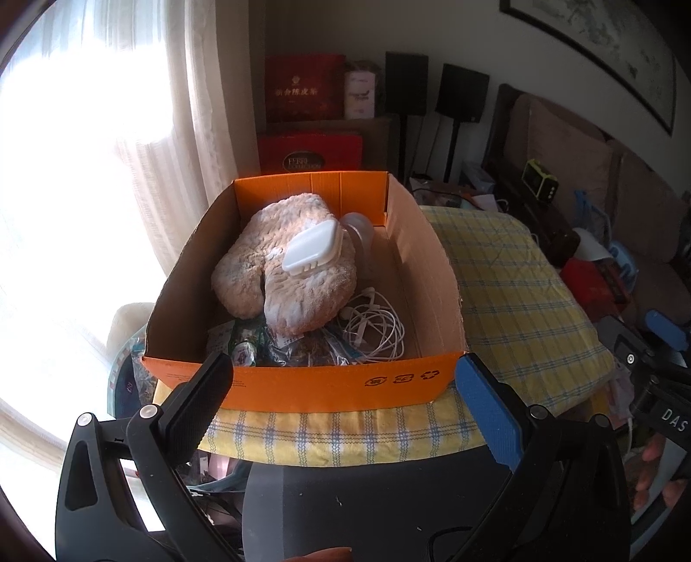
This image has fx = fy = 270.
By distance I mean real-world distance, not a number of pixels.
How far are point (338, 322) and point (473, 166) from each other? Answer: Around 1127 mm
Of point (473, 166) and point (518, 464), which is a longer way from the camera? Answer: Point (473, 166)
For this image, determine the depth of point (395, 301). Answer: Around 307 mm
